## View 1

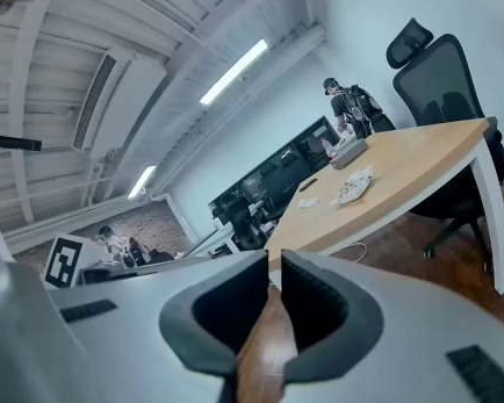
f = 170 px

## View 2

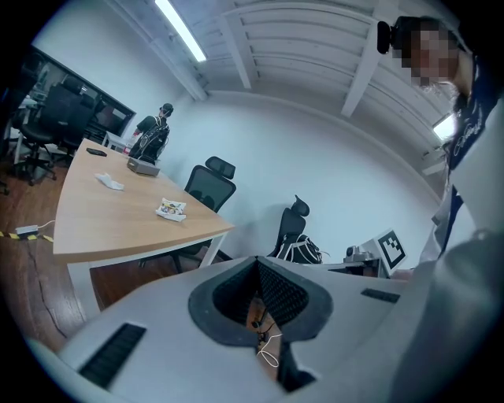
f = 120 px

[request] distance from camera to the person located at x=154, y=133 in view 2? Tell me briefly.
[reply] 1.14 metres or so.
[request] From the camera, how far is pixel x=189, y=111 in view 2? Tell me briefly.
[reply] About 2.17 metres from the camera.
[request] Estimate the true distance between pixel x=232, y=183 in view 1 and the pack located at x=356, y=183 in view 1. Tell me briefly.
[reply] roughly 3.65 metres
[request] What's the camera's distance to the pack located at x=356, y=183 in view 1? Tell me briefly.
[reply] 0.49 metres.
